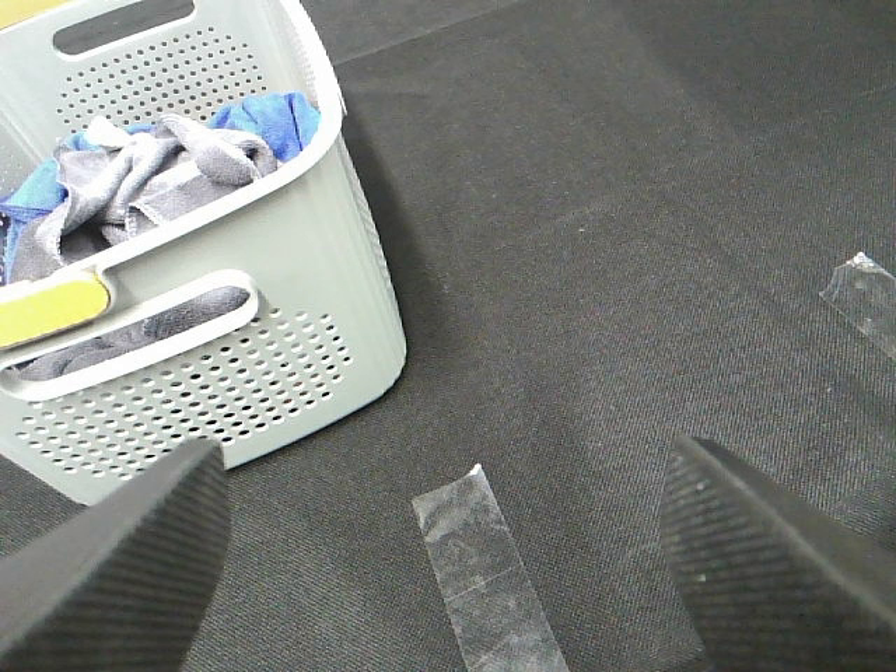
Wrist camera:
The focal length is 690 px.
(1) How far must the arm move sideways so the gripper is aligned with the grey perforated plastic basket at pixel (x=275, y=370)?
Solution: 8.9 centimetres left
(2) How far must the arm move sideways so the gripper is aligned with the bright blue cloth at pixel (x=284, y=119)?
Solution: 11.3 centimetres left
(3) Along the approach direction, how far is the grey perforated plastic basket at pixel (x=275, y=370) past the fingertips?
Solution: 23.8 centimetres
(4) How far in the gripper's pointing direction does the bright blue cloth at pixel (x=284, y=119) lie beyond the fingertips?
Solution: 43.2 centimetres
